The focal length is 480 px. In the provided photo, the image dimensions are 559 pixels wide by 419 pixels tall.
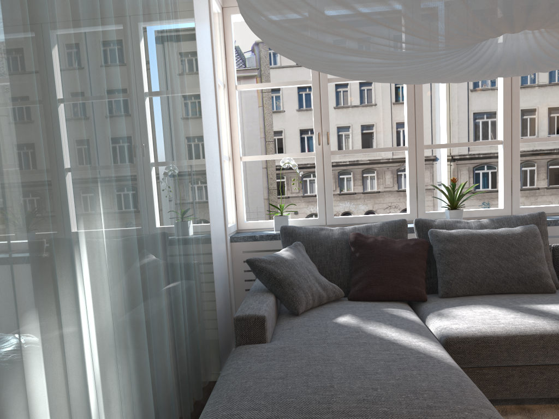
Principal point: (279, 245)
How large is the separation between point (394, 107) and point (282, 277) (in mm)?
56398

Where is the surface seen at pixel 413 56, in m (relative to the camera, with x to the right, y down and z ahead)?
(0.35, -0.49, 1.26)

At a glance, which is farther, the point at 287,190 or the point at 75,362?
the point at 287,190

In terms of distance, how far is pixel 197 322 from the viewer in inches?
94.1

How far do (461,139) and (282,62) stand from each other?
2330 cm

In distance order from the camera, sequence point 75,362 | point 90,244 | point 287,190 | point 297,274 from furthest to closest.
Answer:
point 287,190, point 297,274, point 90,244, point 75,362

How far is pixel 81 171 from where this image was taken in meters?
1.26

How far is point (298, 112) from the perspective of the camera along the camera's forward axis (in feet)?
195

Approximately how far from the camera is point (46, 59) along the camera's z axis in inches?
44.1

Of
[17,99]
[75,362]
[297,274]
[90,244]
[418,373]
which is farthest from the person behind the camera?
[297,274]

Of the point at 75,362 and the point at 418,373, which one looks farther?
the point at 418,373

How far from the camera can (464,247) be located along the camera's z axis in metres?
2.87

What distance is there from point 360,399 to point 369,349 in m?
0.47

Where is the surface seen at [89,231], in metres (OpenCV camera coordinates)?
(-0.51, -0.04, 1.29)

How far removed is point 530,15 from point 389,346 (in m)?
1.37

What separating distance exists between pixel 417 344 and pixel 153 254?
1152 mm

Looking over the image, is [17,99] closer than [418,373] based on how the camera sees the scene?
Yes

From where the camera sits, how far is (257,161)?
60560 mm

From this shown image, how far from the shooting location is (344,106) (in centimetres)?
5735

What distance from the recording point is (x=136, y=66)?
172 centimetres

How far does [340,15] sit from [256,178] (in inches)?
2378

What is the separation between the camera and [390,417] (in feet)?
4.71

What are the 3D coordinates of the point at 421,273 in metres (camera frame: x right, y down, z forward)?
(0.84, 0.16, 2.85)
